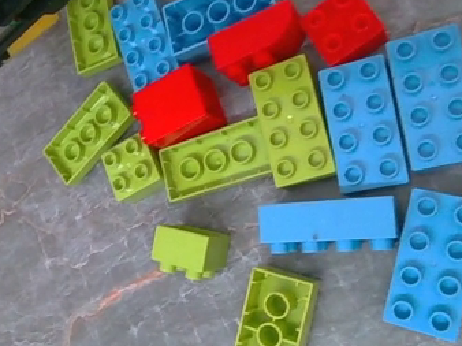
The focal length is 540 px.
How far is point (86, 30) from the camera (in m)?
0.347
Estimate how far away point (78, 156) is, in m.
0.342
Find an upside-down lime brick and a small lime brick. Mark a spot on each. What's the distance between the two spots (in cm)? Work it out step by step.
Upside-down lime brick: at (272, 335), depth ≈ 27.4 cm
Small lime brick: at (190, 250), depth ≈ 28.1 cm
Difference across the image ≈ 6.0 cm
Depth difference = 28.1 - 27.4 = 0.7 cm
Total distance = √(difference across the image² + depth difference²) = √(6.0² + 0.7²) = 6.0 cm
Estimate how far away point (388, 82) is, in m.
0.267
